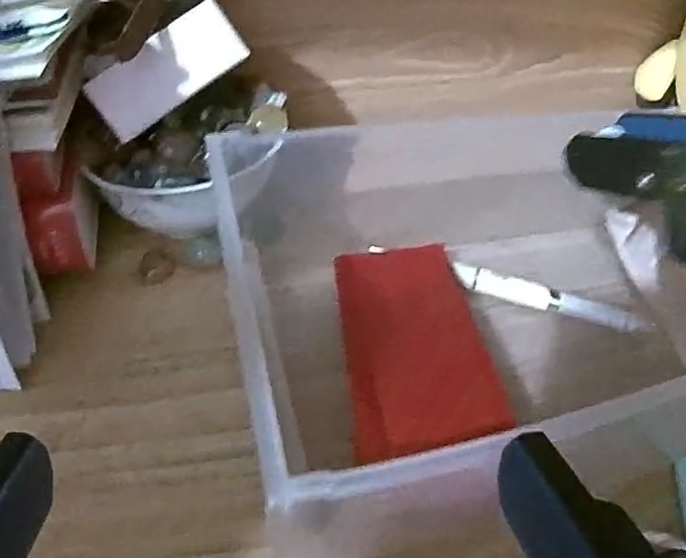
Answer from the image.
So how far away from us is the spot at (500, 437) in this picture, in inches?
Its depth is about 5.9in.

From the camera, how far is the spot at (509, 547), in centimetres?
Maybe 20.2cm.

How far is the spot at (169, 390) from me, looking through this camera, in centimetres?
About 24.6cm.

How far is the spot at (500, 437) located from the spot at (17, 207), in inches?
8.3in

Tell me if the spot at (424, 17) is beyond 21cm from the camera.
Yes.

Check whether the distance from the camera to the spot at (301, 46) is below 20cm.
No.

